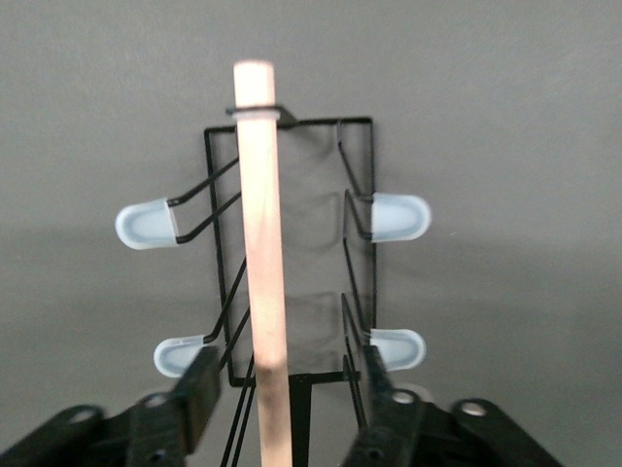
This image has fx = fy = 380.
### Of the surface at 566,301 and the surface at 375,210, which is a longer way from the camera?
I'd go with the surface at 566,301.

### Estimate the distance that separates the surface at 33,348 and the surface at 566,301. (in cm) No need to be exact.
That's roughly 49 cm.

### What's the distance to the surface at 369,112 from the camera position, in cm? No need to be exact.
Somewhere near 30 cm.

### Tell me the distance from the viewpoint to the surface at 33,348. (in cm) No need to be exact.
34 cm or so.

